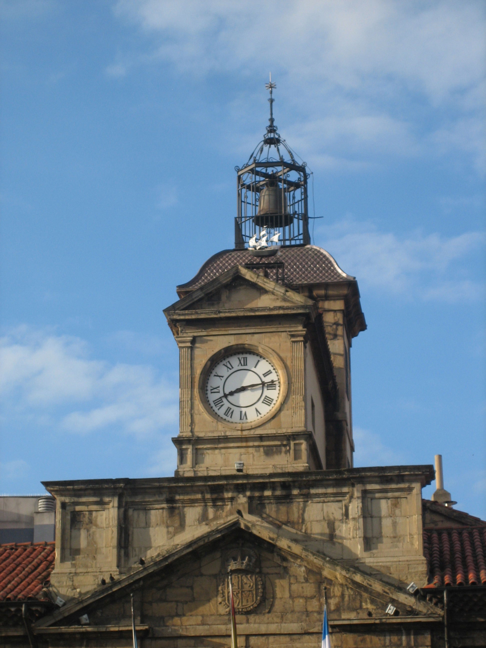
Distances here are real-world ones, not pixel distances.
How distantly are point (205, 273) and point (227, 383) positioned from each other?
9376mm

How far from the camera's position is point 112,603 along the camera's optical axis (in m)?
30.8

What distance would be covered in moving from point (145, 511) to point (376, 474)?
544 centimetres

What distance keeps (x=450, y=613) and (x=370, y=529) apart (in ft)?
9.02

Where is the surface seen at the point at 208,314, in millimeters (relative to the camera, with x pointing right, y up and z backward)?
(-866, 236, -34250)

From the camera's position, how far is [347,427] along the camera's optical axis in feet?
134

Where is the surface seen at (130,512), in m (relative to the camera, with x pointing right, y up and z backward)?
(-2.63, -4.41, -31.83)

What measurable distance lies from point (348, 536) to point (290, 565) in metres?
1.50

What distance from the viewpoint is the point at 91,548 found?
3167 centimetres

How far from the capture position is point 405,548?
101 ft

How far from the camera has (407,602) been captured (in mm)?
29750

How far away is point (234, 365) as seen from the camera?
112 feet

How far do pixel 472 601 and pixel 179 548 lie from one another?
662 cm

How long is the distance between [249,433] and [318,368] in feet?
15.4

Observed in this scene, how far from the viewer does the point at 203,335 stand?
3438cm

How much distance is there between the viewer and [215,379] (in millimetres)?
34062

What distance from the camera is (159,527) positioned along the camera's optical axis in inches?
1246

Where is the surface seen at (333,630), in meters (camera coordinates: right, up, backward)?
(1.98, -6.73, -29.84)
